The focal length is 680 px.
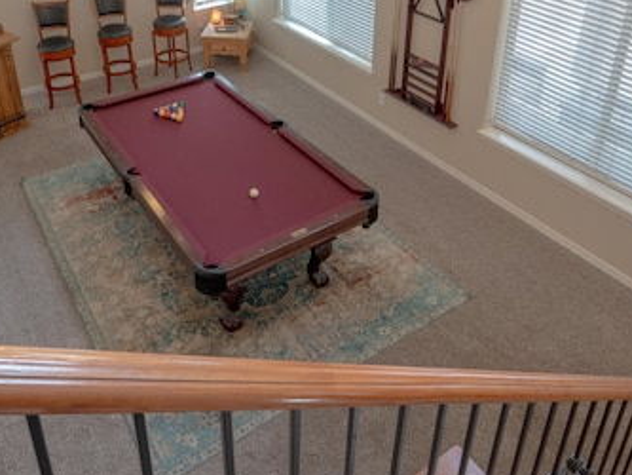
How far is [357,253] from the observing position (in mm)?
5409

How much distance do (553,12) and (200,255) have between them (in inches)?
125

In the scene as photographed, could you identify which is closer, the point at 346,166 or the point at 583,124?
the point at 583,124

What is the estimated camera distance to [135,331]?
4.67m

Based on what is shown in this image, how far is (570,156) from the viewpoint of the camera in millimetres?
5371

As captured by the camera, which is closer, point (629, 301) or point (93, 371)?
point (93, 371)

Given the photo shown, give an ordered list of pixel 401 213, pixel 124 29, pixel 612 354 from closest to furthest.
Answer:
pixel 612 354, pixel 401 213, pixel 124 29

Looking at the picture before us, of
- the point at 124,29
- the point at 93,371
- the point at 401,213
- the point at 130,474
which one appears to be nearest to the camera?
the point at 93,371

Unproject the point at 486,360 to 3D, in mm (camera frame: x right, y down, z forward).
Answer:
(1110, 786, 4556)

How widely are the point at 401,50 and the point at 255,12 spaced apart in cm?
295

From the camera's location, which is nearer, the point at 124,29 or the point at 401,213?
the point at 401,213

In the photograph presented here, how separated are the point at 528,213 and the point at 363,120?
219 cm

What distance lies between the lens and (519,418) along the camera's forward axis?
419 cm

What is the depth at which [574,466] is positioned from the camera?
216cm

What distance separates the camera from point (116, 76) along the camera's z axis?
26.2 feet

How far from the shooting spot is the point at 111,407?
747mm

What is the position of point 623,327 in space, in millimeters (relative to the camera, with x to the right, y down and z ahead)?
(2109, 606, 4816)

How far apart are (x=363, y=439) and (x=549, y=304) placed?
182 centimetres

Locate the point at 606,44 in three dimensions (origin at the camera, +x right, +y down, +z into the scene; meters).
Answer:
(2.05, -1.36, 4.76)

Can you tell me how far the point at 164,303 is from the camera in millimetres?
4887

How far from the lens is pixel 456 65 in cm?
587

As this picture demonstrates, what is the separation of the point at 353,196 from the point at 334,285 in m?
0.75

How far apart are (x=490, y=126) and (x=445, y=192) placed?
2.33ft
